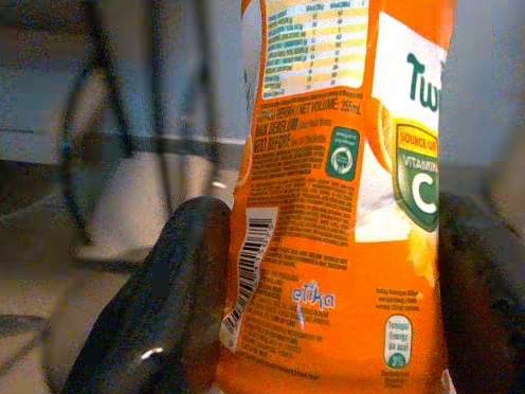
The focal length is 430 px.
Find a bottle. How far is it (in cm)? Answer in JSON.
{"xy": [331, 332], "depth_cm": 6.8}
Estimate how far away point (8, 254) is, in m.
0.91
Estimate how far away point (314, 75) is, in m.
0.08
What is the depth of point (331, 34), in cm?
7.6
